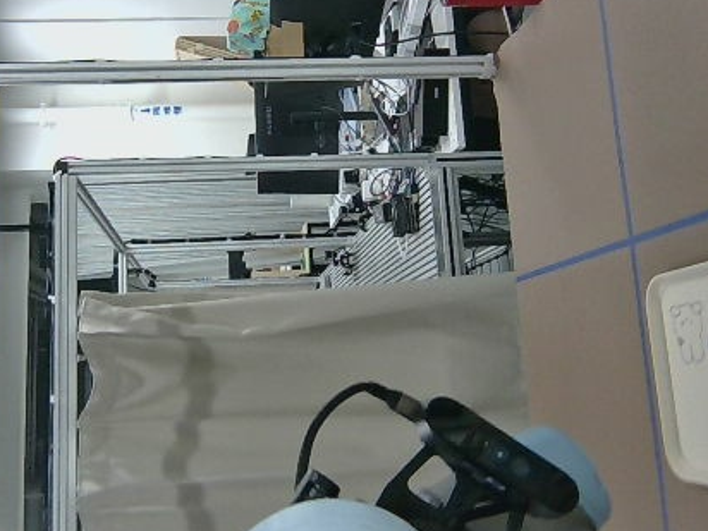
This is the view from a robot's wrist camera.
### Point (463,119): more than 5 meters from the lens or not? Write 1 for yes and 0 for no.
0

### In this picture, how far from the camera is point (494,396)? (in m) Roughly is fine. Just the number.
1.9

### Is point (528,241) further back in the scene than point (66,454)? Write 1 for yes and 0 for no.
0

